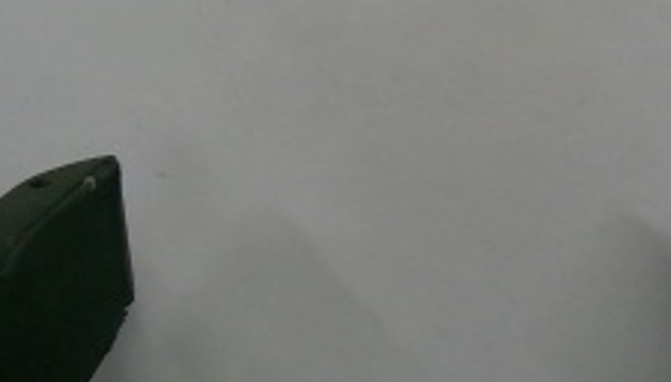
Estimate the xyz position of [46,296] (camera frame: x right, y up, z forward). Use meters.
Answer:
(-0.030, -0.011, 0.071)

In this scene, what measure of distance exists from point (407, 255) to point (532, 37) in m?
0.051

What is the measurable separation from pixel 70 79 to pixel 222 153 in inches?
1.39

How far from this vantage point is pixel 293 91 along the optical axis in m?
0.123

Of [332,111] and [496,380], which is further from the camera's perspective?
[332,111]

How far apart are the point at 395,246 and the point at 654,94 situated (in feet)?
0.190

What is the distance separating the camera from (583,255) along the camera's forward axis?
0.107 m

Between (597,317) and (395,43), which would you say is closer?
(597,317)

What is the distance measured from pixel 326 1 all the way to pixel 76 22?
0.051 m

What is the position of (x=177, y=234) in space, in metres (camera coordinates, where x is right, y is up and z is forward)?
(-0.027, -0.007, 0.114)

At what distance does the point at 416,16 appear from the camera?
128 mm

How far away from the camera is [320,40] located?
0.418 feet

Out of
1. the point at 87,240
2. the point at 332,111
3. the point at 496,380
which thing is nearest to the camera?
the point at 87,240

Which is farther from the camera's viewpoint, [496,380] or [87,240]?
[496,380]

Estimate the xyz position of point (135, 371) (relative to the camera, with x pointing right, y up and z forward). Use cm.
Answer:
(-3.1, -2.8, 10.5)

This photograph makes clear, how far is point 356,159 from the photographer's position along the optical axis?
0.383 feet

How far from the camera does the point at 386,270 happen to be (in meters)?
0.108

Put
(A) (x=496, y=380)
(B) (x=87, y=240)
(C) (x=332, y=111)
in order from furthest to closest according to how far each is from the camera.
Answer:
(C) (x=332, y=111)
(A) (x=496, y=380)
(B) (x=87, y=240)

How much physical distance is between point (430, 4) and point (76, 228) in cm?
8.4

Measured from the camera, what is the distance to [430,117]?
11.9 centimetres

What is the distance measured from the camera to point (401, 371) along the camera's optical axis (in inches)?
4.02

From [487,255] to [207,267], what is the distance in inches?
1.84

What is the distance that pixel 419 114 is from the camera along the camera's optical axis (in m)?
0.119
